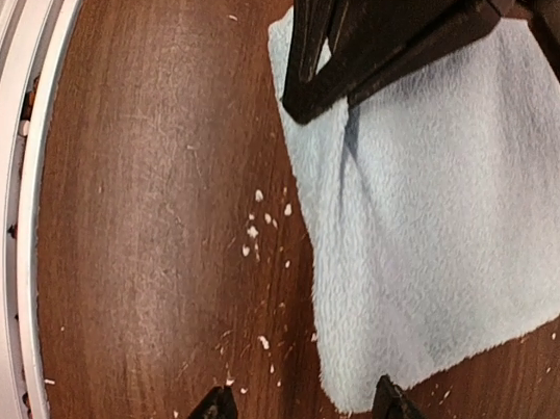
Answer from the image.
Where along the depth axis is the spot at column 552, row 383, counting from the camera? 14.8 centimetres, roughly.
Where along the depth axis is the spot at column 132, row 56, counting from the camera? 14.5 centimetres, roughly.
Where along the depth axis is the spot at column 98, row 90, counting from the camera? 14.4 centimetres, roughly.
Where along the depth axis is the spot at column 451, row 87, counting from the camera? 14.9 centimetres, roughly.
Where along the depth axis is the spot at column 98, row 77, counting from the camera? 14.5 centimetres, roughly.
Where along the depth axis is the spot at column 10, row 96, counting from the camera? 14.2 centimetres, roughly.
